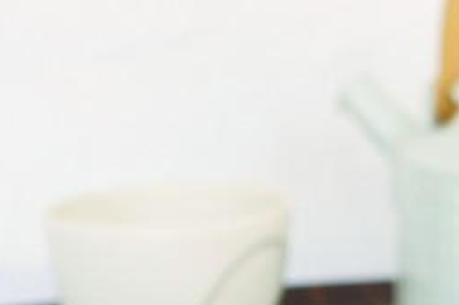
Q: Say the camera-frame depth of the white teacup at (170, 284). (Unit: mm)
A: 785 mm or so.
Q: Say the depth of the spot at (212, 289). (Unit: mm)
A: 792 mm or so.
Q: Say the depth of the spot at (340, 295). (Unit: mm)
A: 920 mm or so.
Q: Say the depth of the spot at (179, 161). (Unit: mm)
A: 1051 mm or so.
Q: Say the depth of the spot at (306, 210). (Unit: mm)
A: 1071 mm or so.
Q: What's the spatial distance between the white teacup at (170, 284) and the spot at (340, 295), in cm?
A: It comes to 14.3 cm.
